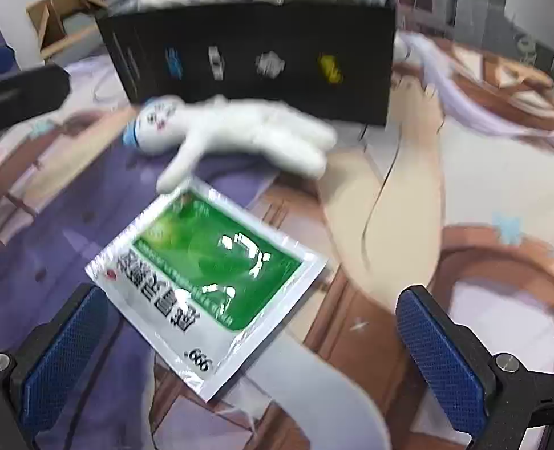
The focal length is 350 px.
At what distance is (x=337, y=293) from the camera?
136 millimetres

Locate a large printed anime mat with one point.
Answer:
(493, 197)

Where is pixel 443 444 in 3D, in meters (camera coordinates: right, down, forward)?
(0.060, 0.079, 0.096)

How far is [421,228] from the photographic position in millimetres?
148

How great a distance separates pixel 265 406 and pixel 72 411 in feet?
0.264

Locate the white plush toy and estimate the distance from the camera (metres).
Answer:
[253, 137], 0.161 metres

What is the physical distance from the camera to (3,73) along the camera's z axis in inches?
6.05

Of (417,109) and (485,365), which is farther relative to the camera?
(417,109)

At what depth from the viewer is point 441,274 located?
0.442 feet

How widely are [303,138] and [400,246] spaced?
0.065 m

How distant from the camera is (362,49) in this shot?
0.150 meters

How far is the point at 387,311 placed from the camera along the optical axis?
129 millimetres

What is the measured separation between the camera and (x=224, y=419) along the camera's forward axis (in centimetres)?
11.1

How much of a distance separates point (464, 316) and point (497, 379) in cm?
6.1

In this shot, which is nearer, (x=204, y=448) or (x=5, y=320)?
(x=204, y=448)

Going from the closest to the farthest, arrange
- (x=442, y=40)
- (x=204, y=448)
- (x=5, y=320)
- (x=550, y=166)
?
1. (x=204, y=448)
2. (x=5, y=320)
3. (x=550, y=166)
4. (x=442, y=40)

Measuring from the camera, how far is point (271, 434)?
0.107 metres

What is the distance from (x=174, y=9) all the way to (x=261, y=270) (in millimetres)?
143

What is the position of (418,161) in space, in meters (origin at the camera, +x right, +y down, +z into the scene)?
(0.075, -0.032, 0.171)

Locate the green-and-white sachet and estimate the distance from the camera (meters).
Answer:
(207, 282), 0.140 meters
